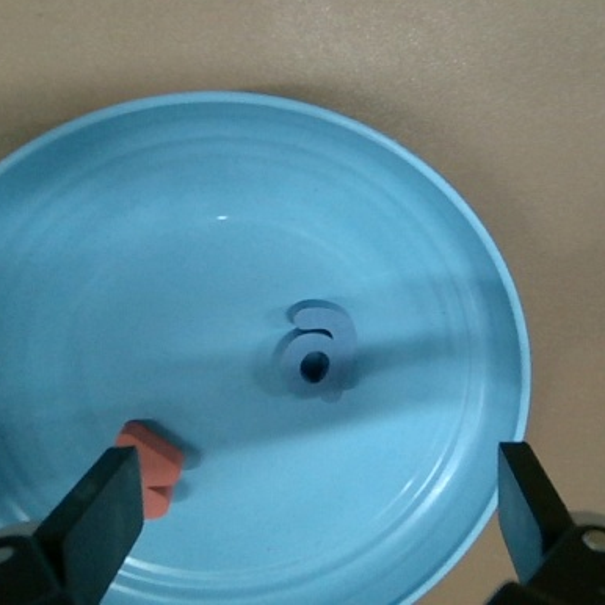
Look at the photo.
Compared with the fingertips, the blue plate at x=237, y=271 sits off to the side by 0.03 m left.
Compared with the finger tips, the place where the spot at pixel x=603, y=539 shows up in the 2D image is lower.
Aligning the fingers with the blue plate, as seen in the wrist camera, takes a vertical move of 0.04 m up.
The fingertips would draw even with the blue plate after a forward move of 0.04 m.
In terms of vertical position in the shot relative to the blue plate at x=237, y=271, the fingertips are further down.
